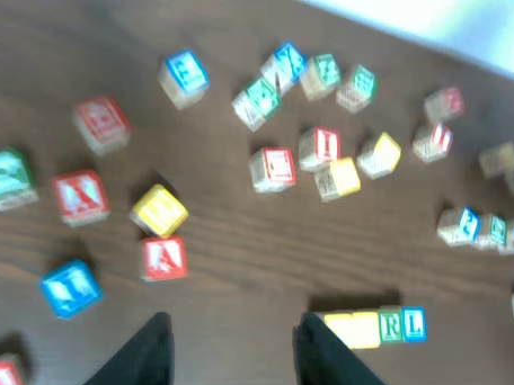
**Question:** For alignment with the green block @ column 390, row 315, would you move the gripper left or right?
**Answer:** Right

**Question:** Compute the distance between the fingertips and the blue block @ column 69, row 286. Round it.
**Answer:** 8 in

**Question:** how far from the yellow block @ column 159, row 209 are the gripper tips right now
Round it.
**Answer:** 8 in

